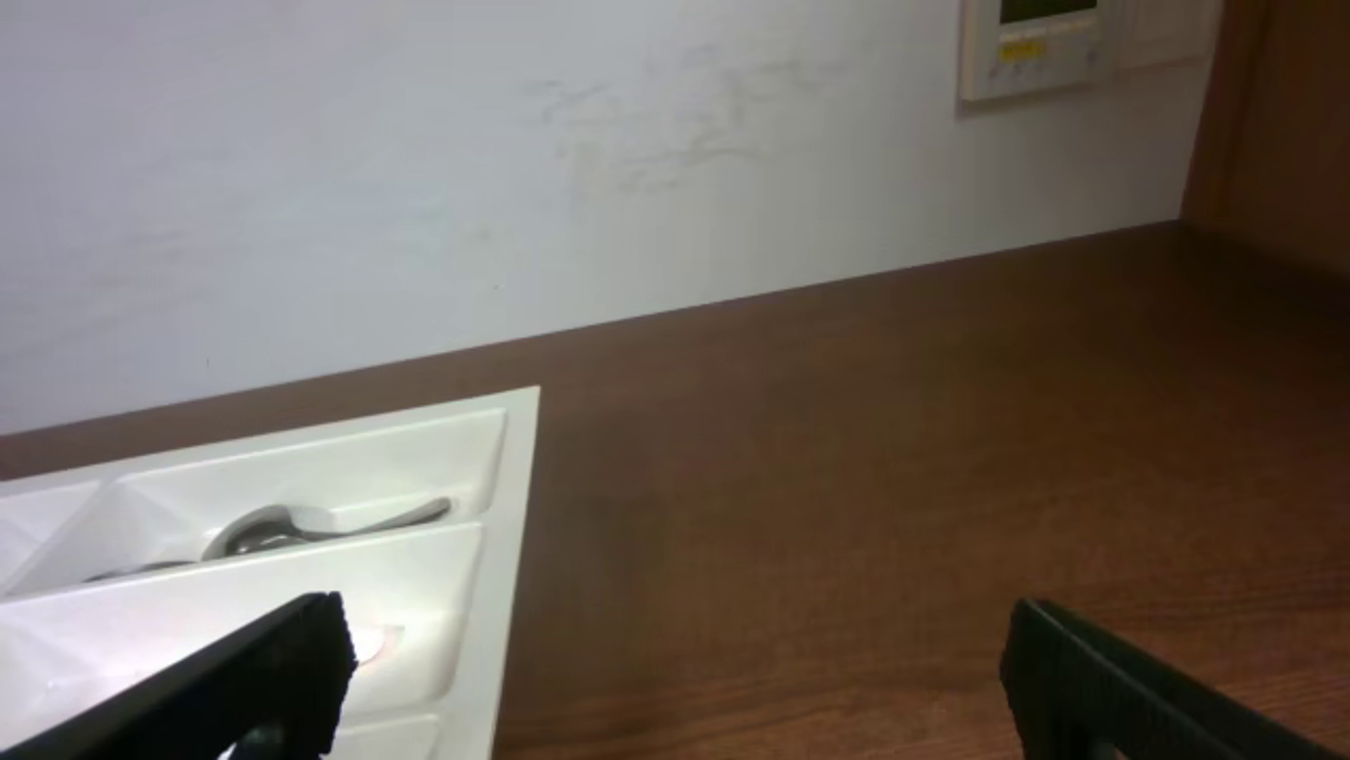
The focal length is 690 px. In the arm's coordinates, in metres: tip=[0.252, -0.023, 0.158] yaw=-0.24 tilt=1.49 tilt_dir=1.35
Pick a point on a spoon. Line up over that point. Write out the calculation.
Spoon: pixel (264, 530)
Going straight down, the gripper lands: below the picture
Error right in the picture ≈ -0.269 m
Error up in the picture ≈ 0.239 m
Picture right, in the arm's axes = (cos(yaw), sin(yaw)) = (cos(-0.24), sin(-0.24)) = (0.971, -0.238)
Picture up, in the arm's axes = (-sin(yaw), cos(yaw)) = (0.238, 0.971)
Move = error right * picture right + error up * picture up = -0.269 * (0.971, -0.238) + 0.239 * (0.238, 0.971) = (-0.204, 0.296) m
New position = tip + move = (0.252, -0.023) + (-0.204, 0.296) = (0.048, 0.273) m
Length of the move = sqrt((-0.204)^2 + 0.296^2) = 0.359 m
Lined up before the move (within 0.02 m)? 0.359 >= 0.02, so no
